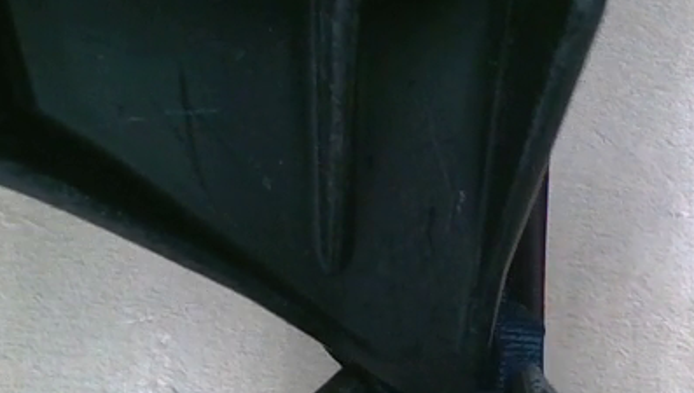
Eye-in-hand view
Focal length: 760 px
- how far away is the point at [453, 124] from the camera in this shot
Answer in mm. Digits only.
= 89
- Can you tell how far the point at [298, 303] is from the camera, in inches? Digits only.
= 4.2
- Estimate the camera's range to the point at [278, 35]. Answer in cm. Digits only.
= 8.1
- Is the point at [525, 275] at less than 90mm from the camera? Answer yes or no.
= no
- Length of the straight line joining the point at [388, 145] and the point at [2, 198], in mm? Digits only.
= 109
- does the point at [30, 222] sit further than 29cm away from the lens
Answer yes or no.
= no
